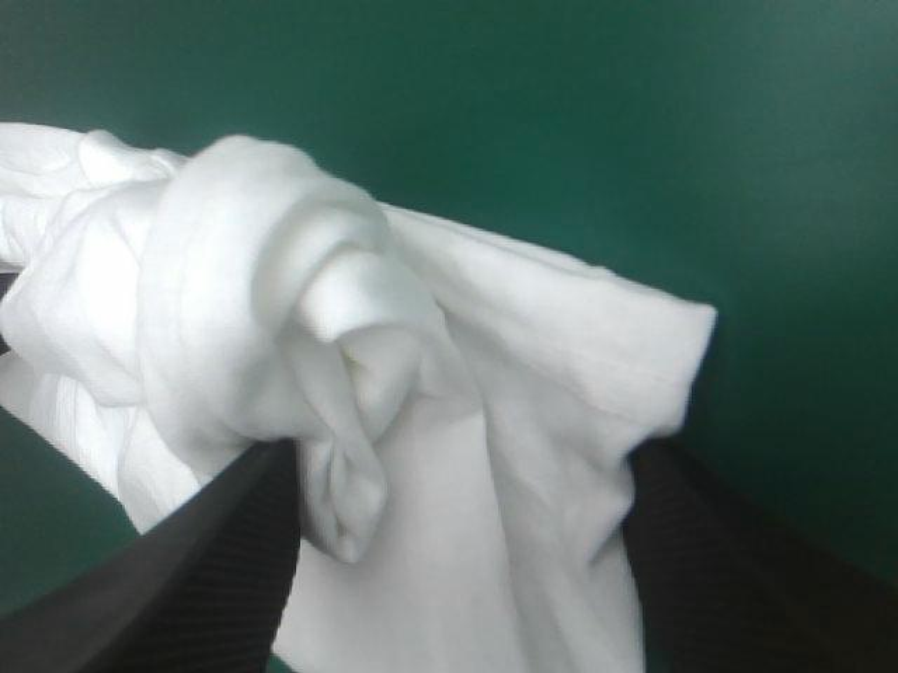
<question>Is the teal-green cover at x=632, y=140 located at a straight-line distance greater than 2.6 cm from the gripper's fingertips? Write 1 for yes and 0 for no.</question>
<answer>1</answer>
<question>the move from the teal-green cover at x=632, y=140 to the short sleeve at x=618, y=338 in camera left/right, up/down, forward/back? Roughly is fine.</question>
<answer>0 cm to the left, 3 cm down, 0 cm forward</answer>
